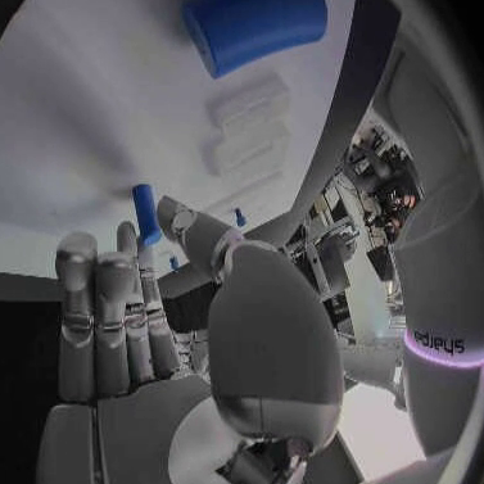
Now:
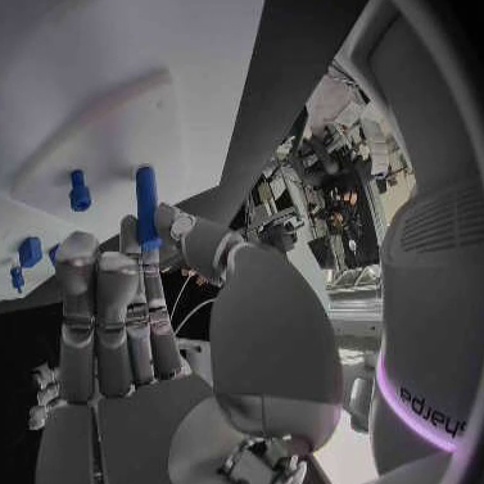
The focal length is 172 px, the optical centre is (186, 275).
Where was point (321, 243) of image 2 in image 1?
[380, 252]
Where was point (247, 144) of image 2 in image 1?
[307, 186]
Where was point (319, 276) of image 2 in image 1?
[379, 289]
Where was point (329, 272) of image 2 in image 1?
[389, 284]
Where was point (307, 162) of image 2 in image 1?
[359, 168]
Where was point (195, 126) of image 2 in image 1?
[284, 185]
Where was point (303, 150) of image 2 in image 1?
[354, 156]
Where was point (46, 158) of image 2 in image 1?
[228, 200]
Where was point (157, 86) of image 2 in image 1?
[275, 175]
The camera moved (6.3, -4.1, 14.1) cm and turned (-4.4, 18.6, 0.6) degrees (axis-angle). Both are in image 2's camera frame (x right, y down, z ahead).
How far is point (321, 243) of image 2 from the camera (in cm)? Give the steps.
In image 1: (380, 252)
Lens distortion: too large to triangulate
Estimated depth ≈ 242.1 cm
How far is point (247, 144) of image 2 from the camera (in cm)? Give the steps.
In image 1: (307, 186)
Lens distortion: too large to triangulate
Estimated depth ≈ 16.0 cm
